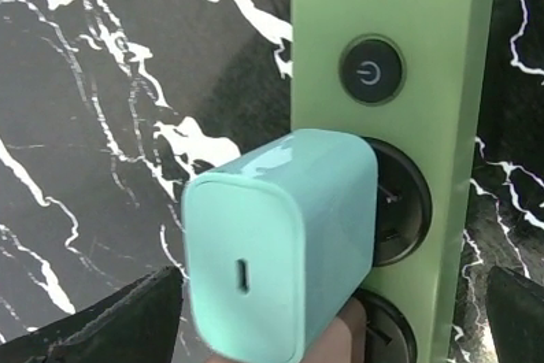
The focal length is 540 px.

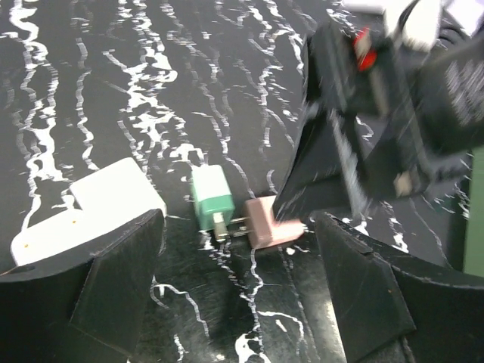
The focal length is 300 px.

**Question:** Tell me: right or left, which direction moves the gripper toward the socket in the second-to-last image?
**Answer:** right

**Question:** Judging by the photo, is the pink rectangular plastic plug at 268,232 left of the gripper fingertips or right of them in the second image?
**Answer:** right

